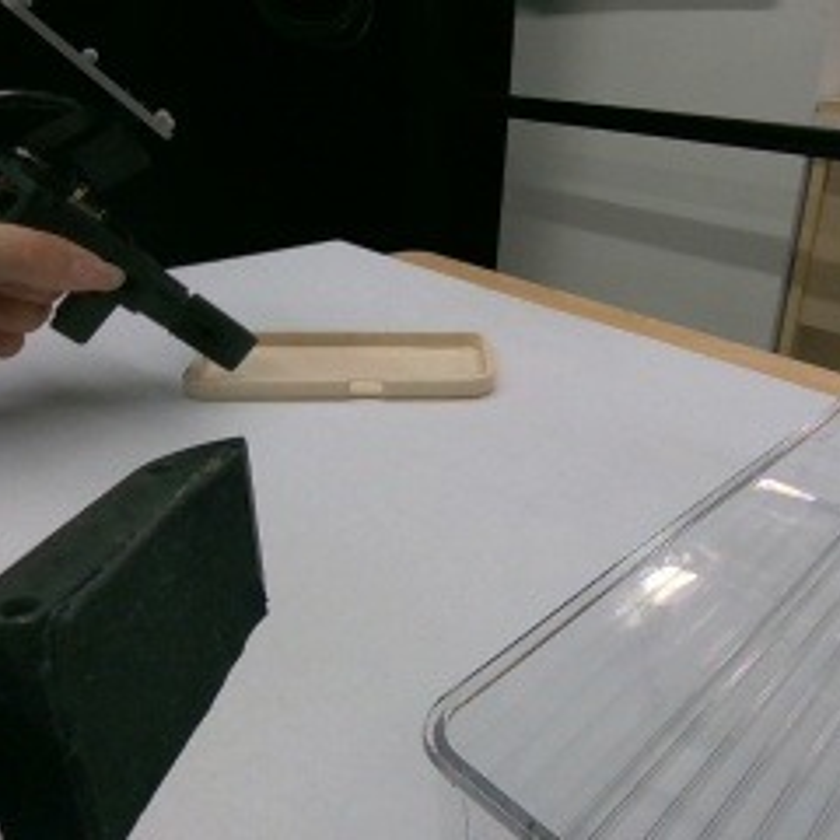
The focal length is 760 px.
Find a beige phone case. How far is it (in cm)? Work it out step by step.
Location: (306, 365)
Opposite edges: (186, 368), (491, 363)
Size in the image = sqrt((491 - 186)^2 + (368 - 363)^2) = 305 px
Physical size ≈ 17.2 cm
Distance = focal length * physical size / size in the image = 760 * 17.2 / 305 = 42.9 cm
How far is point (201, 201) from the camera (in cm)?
136.9
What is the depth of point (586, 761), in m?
0.186
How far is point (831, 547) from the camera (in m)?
0.298
